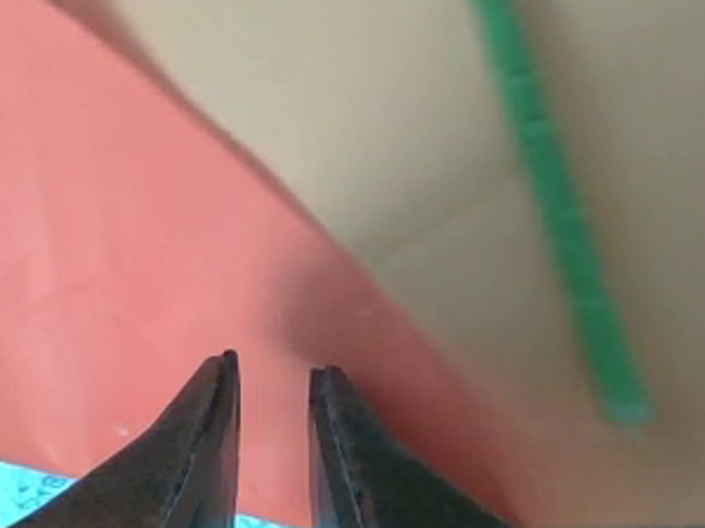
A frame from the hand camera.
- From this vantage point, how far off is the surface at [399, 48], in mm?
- 130mm
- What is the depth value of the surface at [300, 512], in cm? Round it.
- 17cm
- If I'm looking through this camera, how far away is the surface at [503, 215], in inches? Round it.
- 5in
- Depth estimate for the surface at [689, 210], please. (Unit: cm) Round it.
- 11cm
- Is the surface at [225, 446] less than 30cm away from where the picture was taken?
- Yes
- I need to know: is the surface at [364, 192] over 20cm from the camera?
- No
